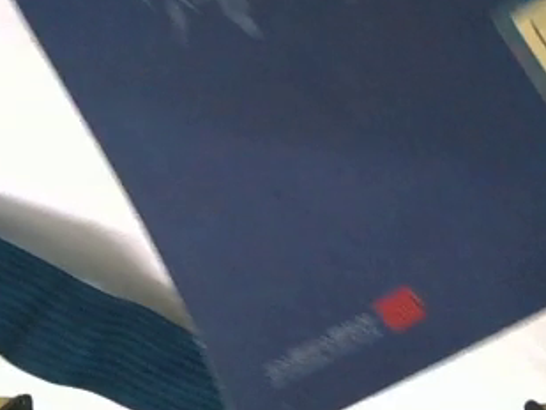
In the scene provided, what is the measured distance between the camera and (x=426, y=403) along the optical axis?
16.2 cm

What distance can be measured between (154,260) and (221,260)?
0.04 meters

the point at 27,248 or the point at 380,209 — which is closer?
the point at 380,209

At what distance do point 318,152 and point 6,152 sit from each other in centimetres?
8.3

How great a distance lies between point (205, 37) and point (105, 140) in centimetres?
2.8

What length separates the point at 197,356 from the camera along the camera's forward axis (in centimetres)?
16.2

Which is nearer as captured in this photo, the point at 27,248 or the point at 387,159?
the point at 387,159

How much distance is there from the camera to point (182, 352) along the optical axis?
0.533 ft

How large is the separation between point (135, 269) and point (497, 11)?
99 millimetres

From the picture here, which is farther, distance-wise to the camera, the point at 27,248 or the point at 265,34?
the point at 27,248

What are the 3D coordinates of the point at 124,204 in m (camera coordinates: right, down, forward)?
(-0.035, 0.000, 0.161)

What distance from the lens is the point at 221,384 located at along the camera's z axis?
0.13 m

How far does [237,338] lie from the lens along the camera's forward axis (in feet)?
0.41

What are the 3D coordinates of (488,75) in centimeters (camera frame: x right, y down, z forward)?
(3.4, -2.1, 11.0)

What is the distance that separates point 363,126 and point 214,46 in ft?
0.10

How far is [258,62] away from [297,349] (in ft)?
0.17

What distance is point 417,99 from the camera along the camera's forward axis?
0.11 m

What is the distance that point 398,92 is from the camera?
4.51 inches

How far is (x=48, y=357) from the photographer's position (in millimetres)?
160

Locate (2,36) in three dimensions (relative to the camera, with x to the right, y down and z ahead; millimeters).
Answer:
(-61, -38, 155)

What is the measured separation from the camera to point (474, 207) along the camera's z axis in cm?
11.1
